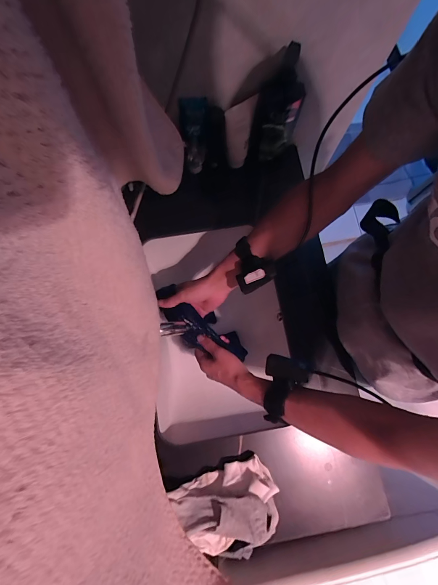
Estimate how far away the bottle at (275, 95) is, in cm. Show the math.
Endpoints: (297, 42), (259, 162)
Physical size: about 23.7 cm
Apparent size = sqrt((297 - 259)^2 + (162 - 42)^2) = 126 px
Focal length: about 290 px
Depth = focal length * physical size / apparent size = 290 * 23.7 / 126 = 54.5 cm
